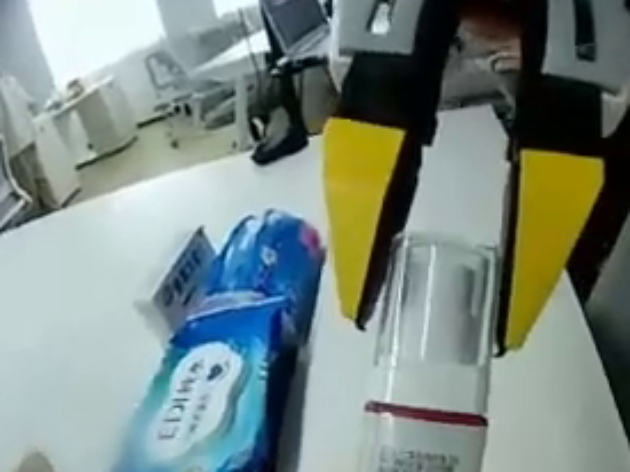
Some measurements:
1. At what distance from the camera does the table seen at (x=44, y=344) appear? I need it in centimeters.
53.5 centimeters
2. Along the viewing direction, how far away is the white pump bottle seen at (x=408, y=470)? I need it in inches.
3.5 inches
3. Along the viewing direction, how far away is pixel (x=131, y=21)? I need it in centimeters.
429.5 centimeters
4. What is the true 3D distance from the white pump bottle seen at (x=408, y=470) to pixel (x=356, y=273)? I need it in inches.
1.8 inches
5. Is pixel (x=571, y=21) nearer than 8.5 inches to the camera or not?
yes
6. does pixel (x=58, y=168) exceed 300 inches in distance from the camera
no
